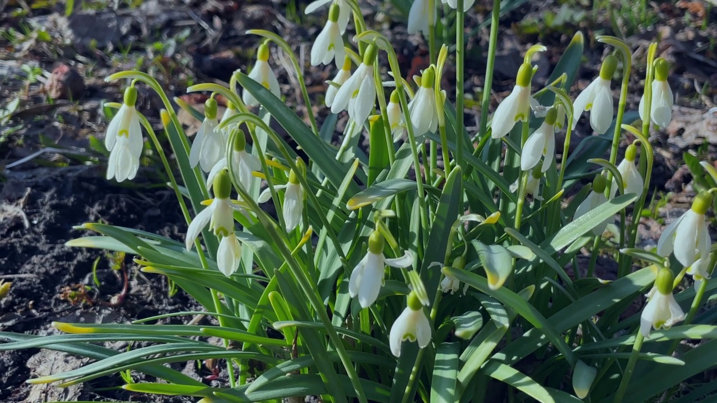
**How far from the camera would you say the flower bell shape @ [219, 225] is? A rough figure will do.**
approximately 29 centimeters

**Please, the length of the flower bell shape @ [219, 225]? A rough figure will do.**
approximately 3 centimeters

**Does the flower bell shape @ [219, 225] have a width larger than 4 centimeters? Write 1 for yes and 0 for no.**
0

